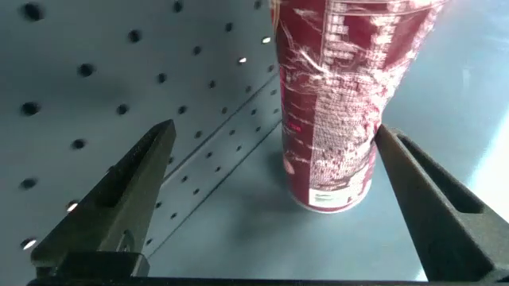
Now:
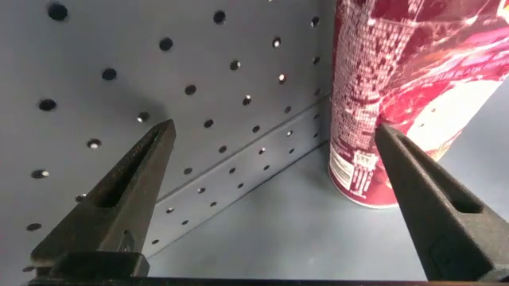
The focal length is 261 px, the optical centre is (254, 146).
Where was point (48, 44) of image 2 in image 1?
out of view
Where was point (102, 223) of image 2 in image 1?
on the gripper
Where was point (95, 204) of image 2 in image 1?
on the gripper
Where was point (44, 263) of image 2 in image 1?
on the gripper
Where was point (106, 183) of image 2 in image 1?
on the gripper
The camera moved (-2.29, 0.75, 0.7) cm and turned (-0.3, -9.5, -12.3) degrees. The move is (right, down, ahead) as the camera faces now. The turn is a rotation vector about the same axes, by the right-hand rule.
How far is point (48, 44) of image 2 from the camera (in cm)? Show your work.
Same point in image 1: out of view, so can't triangulate
Estimated depth ≈ 8.1 cm
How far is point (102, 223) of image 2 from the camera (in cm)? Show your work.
Same point in image 1: it moves with the camera, so can't triangulate
Estimated depth ≈ 7.3 cm
